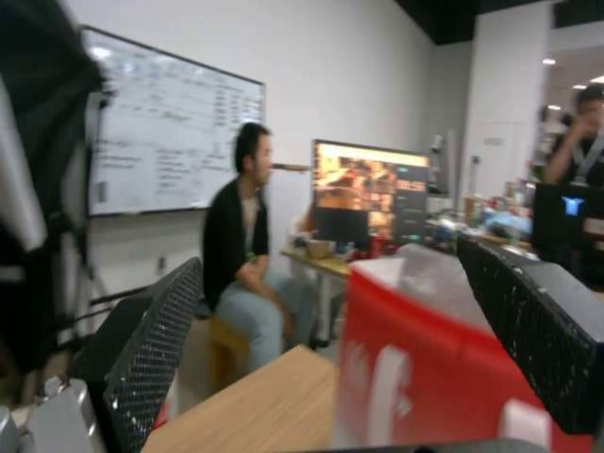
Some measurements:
Prompt: Pixel (397, 39) nearer to the lens than pixel (245, 175)? Return a boolean.
Response: false

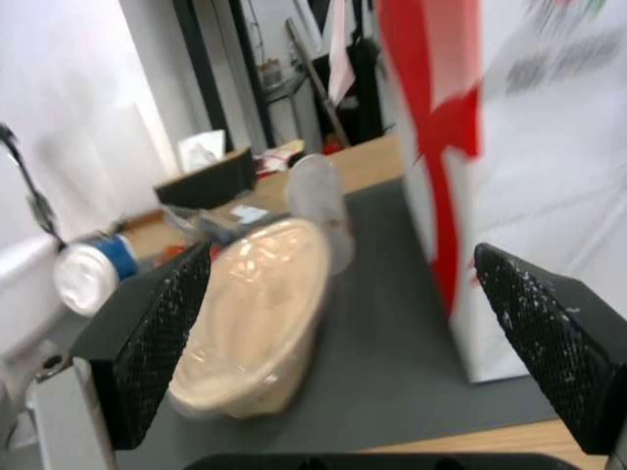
Prompt: Pixel (321, 74) nearer to the lens than pixel (260, 316)? Return a boolean.
Response: false

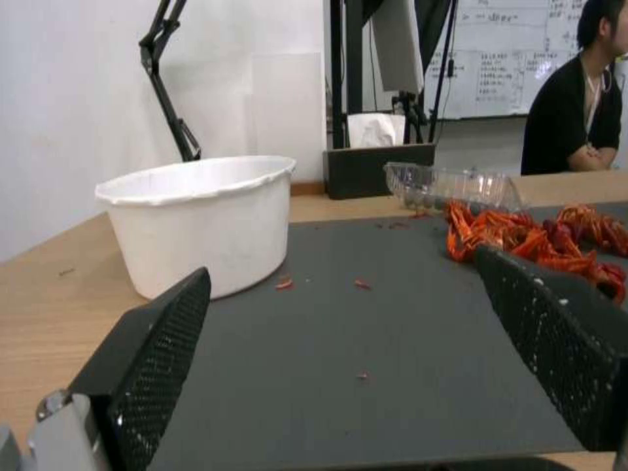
Prompt: Pixel (436, 193) nearer to the lens than pixel (409, 327)? Return a boolean.
Response: false

